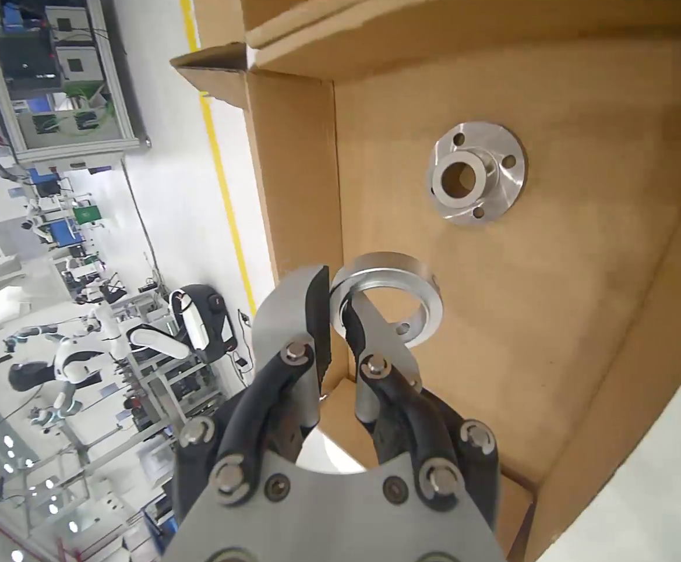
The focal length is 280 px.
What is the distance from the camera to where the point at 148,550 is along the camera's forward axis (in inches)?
116.73

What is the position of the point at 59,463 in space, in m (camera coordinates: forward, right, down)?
(3.064, -3.571, 2.303)

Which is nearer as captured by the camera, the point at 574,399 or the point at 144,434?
the point at 574,399

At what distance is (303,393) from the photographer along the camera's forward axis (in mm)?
85

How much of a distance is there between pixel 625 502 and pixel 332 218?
29.7cm

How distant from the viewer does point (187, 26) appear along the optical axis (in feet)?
4.719

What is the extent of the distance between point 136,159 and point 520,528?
12.193 feet

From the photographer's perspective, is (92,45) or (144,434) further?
(144,434)

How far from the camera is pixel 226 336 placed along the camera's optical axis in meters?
2.586

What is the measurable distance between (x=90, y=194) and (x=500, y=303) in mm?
7750

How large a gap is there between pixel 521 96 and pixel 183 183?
8.345 feet

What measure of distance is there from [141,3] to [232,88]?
2518mm

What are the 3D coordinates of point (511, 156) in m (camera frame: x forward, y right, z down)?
(0.145, 0.089, -0.065)

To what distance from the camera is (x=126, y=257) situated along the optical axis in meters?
5.035

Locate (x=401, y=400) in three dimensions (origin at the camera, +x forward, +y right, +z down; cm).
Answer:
(7.8, 1.7, 3.4)

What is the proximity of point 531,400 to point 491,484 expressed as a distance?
15.2cm

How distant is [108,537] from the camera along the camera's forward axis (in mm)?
4046

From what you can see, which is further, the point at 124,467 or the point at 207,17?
the point at 124,467

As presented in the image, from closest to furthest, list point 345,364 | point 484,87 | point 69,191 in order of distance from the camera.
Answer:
1. point 484,87
2. point 345,364
3. point 69,191

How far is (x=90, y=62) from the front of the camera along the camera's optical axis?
1.925 meters

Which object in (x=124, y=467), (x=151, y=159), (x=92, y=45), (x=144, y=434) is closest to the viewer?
(x=92, y=45)

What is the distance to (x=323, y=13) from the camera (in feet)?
0.401

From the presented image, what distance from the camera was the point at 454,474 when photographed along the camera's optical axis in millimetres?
60
